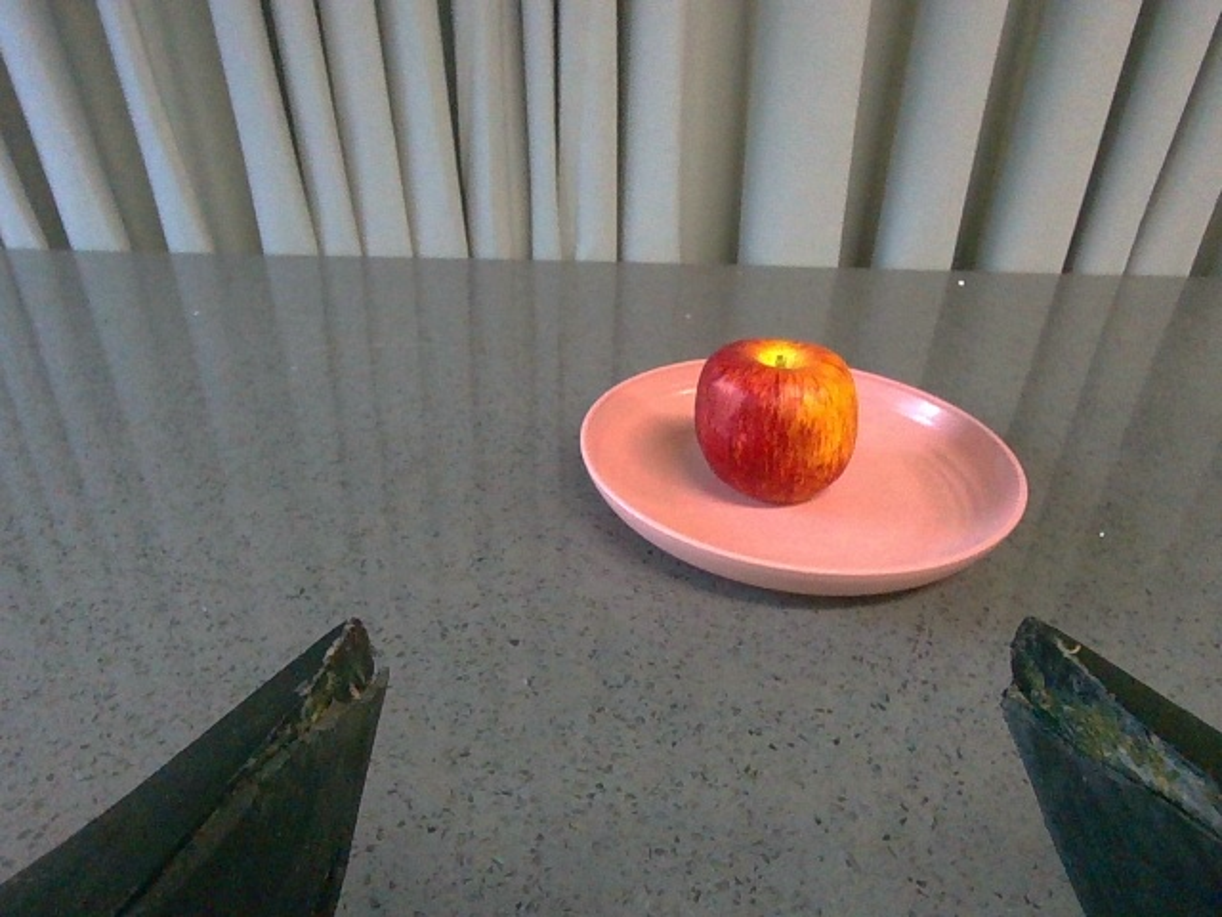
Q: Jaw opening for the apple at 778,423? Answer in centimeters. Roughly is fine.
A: approx. 7 centimeters
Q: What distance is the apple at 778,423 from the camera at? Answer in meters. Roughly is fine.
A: approx. 0.31 meters
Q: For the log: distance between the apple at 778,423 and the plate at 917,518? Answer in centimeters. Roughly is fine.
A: approx. 8 centimeters
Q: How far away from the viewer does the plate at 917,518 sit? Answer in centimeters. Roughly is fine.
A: approx. 33 centimeters
